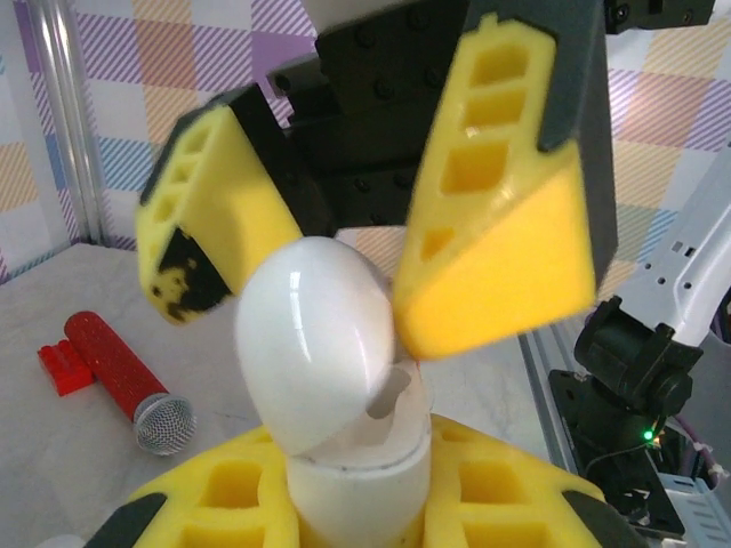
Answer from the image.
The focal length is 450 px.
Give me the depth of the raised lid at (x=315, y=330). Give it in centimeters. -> 5.2 cm
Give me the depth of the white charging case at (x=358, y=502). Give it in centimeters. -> 5.3 cm
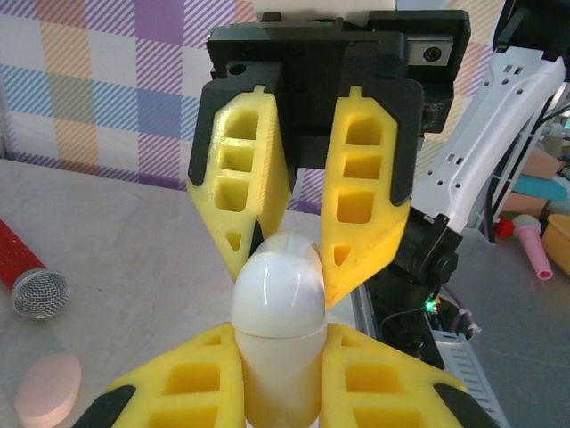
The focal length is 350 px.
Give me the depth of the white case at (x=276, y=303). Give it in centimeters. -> 7.0 cm
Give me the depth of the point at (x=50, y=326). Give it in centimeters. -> 36.2 cm
